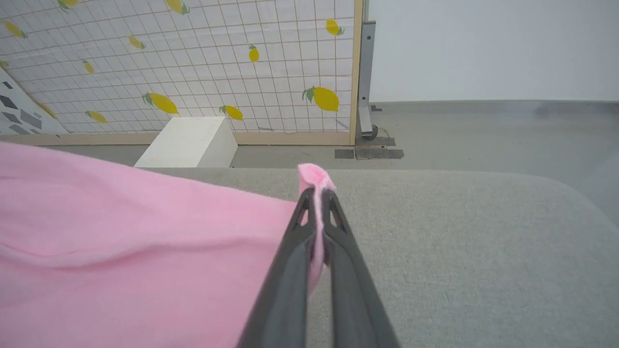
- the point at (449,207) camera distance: 30.1 cm
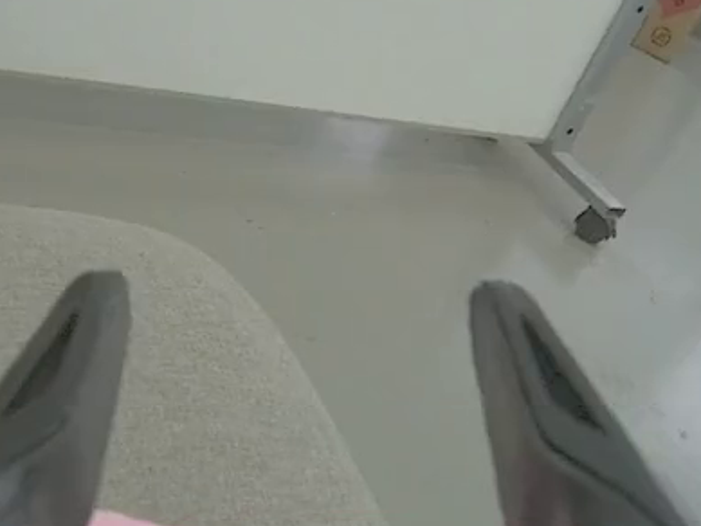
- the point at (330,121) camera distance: 141.7 cm
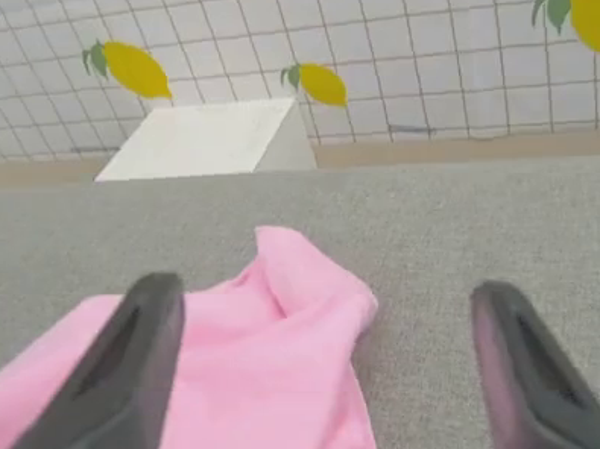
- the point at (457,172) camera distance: 37.7 cm
